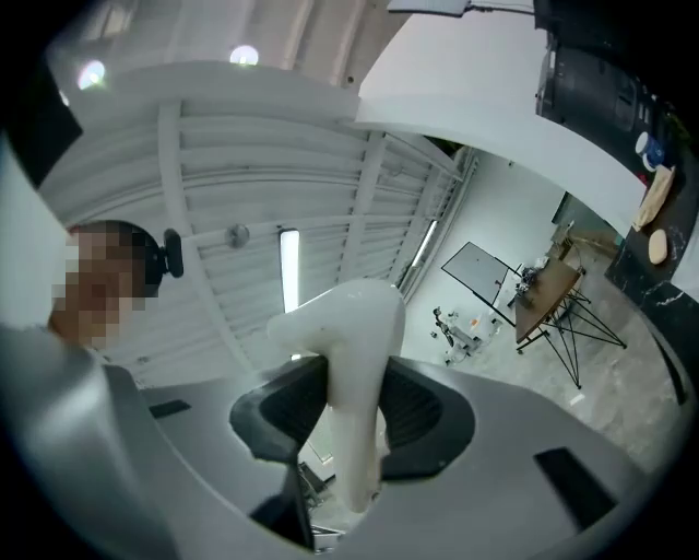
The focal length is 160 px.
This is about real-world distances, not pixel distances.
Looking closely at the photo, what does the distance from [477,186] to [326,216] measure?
13.162 feet

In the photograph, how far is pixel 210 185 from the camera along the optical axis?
104.9cm

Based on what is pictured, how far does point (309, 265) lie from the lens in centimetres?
237.5

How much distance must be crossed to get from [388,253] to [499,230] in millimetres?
2912

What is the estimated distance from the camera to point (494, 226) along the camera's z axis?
323.8 centimetres

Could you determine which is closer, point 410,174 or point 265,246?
point 265,246

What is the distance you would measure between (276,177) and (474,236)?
15.135 ft

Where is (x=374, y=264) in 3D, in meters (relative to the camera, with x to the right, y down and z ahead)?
(0.525, -0.222, 3.592)

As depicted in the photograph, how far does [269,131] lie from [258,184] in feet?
1.60

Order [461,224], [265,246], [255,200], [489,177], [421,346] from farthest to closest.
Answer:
[421,346] > [461,224] > [489,177] > [265,246] > [255,200]

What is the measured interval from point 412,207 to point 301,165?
2.47 metres

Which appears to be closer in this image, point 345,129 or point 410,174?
point 345,129

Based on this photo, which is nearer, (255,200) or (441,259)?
(255,200)

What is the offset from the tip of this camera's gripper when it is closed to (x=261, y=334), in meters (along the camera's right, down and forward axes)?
(-1.447, 0.931, 2.322)

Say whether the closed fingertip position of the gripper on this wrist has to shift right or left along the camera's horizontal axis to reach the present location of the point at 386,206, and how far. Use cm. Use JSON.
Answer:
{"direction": "right", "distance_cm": 62.3}

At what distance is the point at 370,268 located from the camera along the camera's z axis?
360.7 cm

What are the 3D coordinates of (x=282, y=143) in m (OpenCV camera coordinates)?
(-0.623, -1.197, 1.218)

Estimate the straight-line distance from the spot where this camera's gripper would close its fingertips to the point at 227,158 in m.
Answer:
1.70

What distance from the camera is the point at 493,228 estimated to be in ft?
10.74

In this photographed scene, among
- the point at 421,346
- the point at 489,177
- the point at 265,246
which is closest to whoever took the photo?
the point at 265,246

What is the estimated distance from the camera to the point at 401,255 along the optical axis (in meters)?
3.94

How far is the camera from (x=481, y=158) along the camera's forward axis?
289.9cm

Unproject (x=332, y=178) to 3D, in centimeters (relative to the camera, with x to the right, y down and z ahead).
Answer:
(-20.7, -112.2, 177.7)

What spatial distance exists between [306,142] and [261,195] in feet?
2.23

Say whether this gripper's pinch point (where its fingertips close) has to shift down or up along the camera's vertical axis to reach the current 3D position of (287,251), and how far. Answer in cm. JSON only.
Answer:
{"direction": "up", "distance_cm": 28.5}

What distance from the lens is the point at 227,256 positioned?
149.2 centimetres

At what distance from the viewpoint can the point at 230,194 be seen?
3.977 feet
